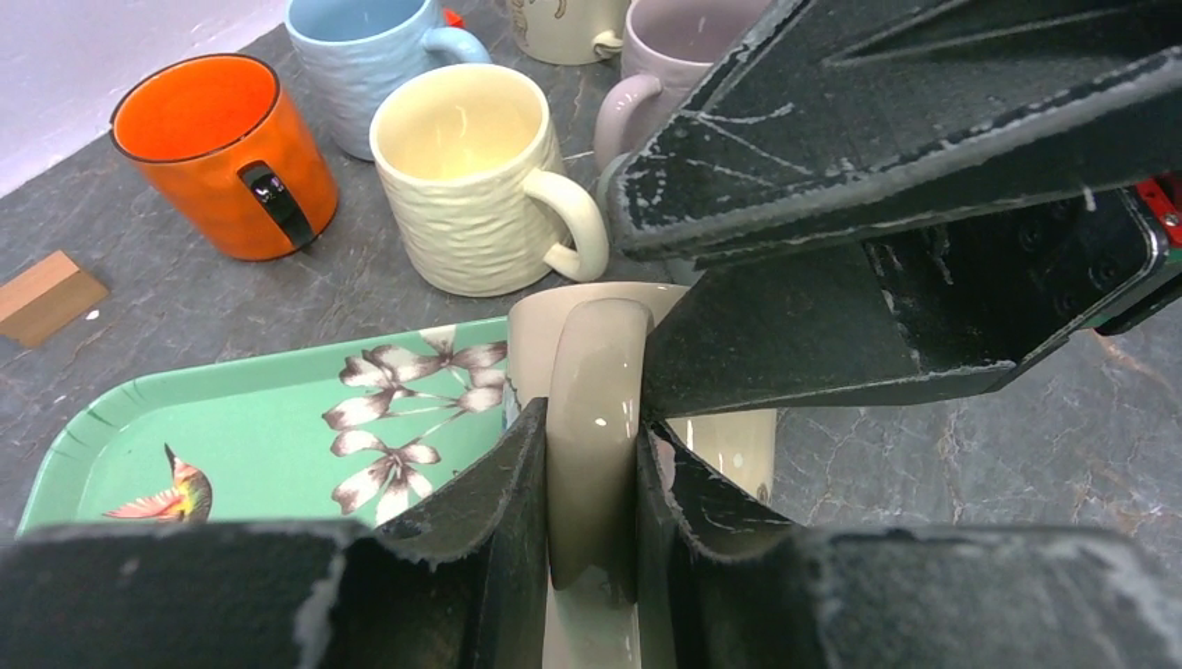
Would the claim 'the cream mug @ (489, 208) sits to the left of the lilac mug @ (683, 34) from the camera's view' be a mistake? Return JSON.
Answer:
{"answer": "no"}
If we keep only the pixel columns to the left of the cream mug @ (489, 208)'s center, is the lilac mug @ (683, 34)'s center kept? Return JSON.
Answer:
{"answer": "no"}
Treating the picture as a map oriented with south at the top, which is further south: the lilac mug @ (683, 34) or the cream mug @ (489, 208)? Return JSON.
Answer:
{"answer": "the lilac mug"}
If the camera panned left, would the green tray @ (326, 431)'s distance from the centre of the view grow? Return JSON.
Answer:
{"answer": "no"}
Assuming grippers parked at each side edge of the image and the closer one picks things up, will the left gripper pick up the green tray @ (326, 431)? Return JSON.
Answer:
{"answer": "yes"}
